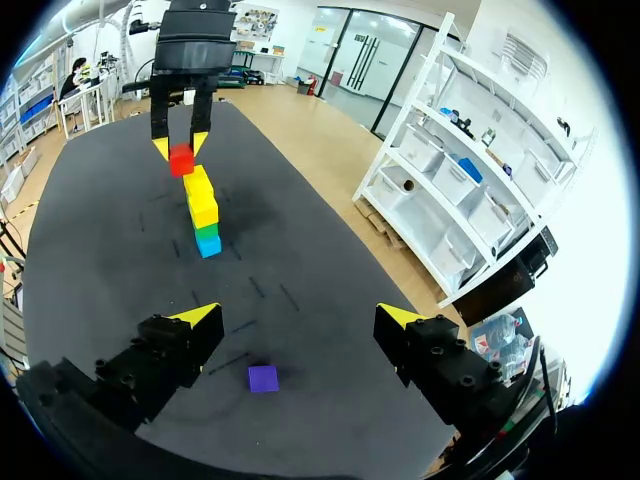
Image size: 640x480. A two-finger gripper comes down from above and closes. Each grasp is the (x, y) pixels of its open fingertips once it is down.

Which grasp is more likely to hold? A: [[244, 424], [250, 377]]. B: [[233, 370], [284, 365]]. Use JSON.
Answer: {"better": "B", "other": "finger_hits_object"}

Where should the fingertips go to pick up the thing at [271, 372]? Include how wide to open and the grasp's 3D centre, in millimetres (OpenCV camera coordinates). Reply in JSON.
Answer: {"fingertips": [[238, 379], [282, 377]], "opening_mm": 52, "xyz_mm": [-53, 169, 198]}

